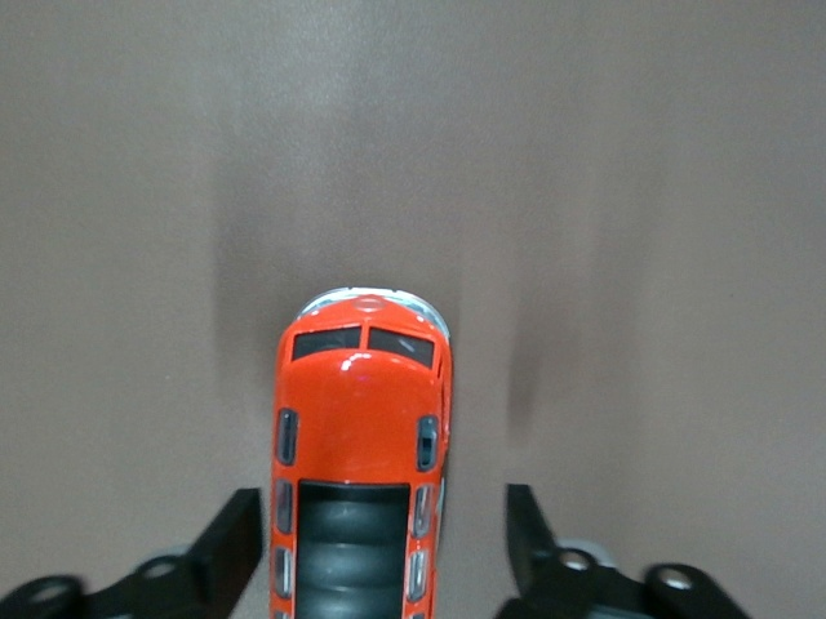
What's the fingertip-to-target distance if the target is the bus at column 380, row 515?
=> 0.044 m
